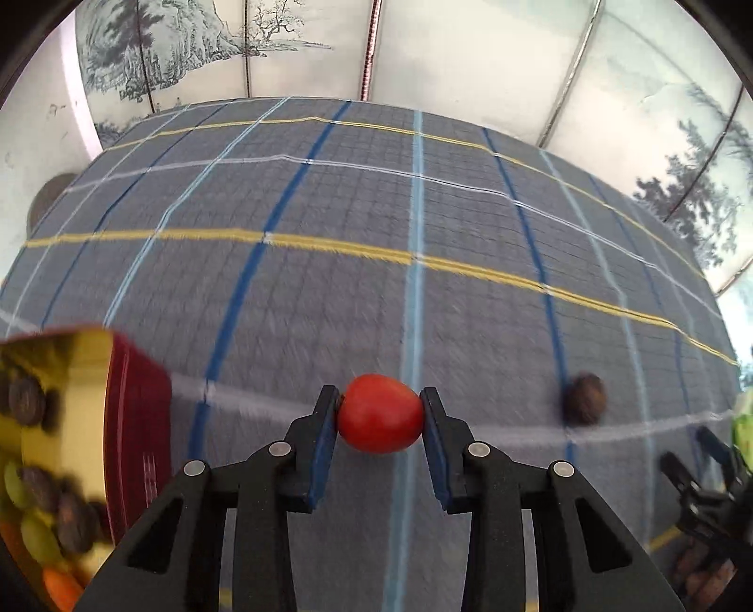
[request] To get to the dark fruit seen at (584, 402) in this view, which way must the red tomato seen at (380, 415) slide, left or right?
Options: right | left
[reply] right
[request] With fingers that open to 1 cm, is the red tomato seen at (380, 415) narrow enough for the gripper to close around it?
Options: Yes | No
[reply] No
